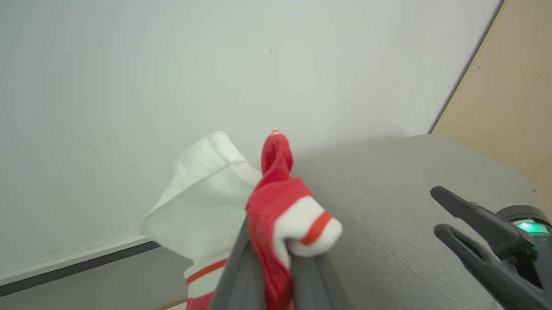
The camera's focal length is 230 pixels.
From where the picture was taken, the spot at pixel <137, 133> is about 509 mm away.
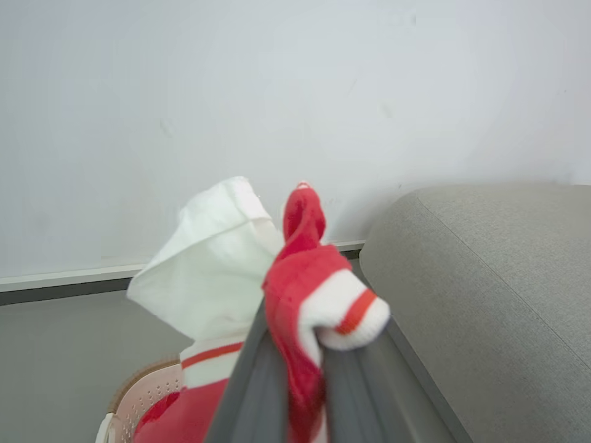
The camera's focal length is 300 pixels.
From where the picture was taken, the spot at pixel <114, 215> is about 550 mm away.
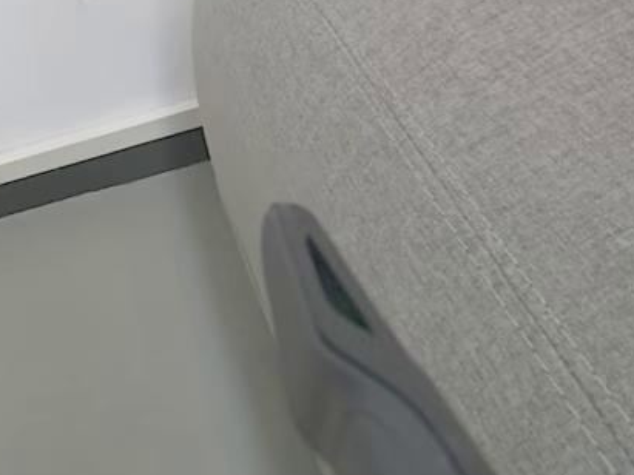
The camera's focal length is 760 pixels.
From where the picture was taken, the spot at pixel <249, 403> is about 553 mm away.
